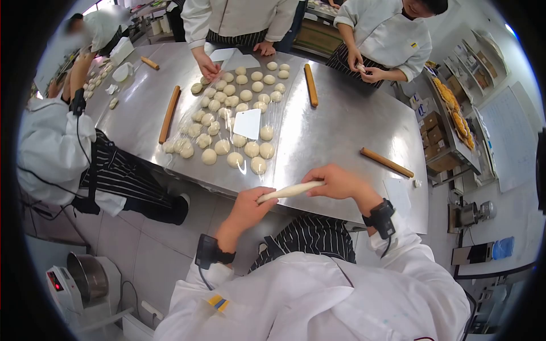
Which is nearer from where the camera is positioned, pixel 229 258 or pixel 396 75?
pixel 229 258

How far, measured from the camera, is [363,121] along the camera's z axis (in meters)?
0.745

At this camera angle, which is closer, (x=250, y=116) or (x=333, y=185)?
(x=333, y=185)

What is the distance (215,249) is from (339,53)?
1.086m

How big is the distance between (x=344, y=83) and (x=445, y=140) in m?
1.458

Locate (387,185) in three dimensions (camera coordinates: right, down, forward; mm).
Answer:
(435, 63, 645)

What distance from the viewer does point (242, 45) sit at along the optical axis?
2.589 ft

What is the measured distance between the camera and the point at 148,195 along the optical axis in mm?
623

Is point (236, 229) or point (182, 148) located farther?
point (182, 148)

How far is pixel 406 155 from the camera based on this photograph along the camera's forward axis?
721 millimetres

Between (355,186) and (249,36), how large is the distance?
36.85 inches

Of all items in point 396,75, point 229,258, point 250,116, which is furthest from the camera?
point 396,75

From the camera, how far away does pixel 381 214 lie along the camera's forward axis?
28.2cm

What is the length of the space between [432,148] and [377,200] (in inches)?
71.71

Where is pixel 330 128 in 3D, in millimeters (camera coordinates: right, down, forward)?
(186, -168, 669)

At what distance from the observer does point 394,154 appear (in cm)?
72.0

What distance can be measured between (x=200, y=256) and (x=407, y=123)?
1.154 meters

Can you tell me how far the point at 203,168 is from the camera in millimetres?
534

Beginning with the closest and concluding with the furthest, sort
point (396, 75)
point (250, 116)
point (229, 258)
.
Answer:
point (229, 258) < point (250, 116) < point (396, 75)

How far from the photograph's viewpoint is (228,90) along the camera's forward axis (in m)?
0.638

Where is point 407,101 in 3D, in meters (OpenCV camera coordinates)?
(1.775, -1.005, 1.921)

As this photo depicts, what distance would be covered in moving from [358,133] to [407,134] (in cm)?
38.1

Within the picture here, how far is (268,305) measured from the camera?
0.177 m
